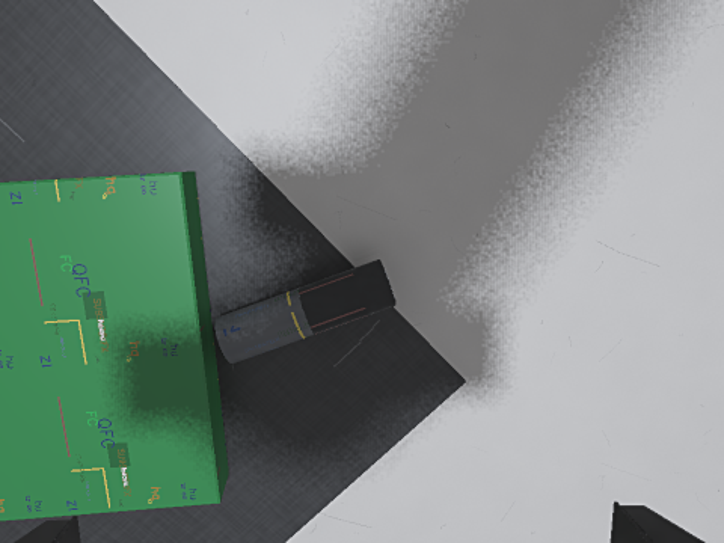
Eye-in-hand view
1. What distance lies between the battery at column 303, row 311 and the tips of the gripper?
I estimate 11.0 centimeters.
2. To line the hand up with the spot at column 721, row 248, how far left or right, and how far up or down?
Move 15.2 centimeters to the right and 2.4 centimeters up.
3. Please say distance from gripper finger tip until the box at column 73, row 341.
Distance is 13.9 centimeters.
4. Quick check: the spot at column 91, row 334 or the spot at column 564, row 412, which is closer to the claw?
Should be the spot at column 91, row 334.
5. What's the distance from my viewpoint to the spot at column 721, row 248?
Close to 21.1 centimeters.
